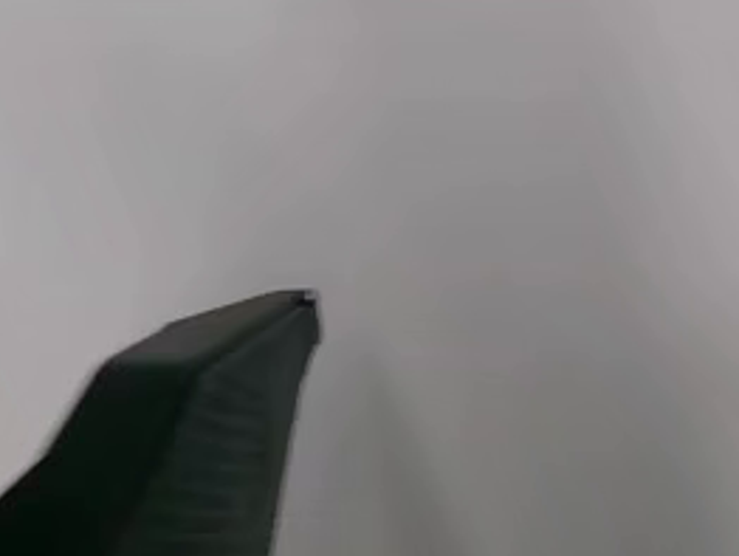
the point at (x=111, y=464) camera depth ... 7.0 cm
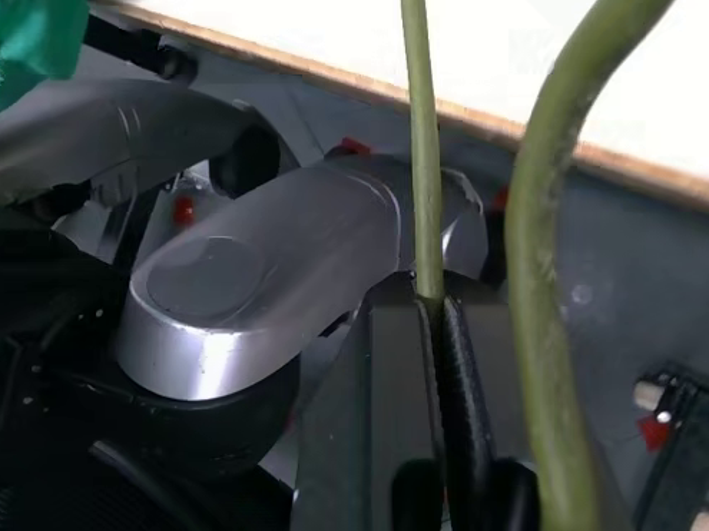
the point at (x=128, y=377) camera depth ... 26.8 cm
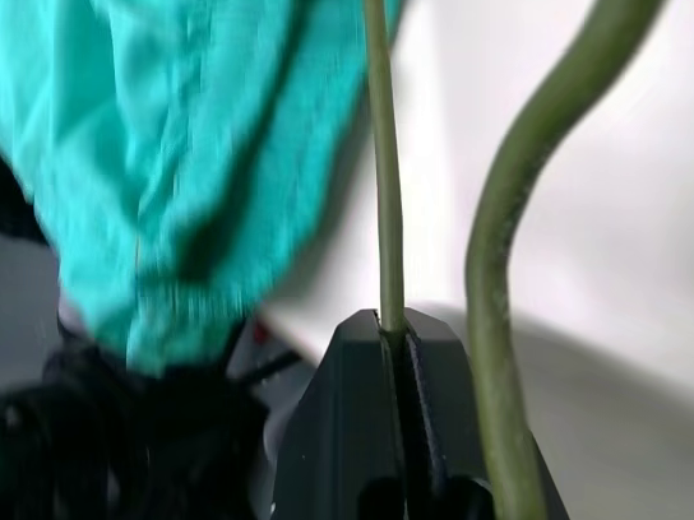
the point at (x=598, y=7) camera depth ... 5.2 cm
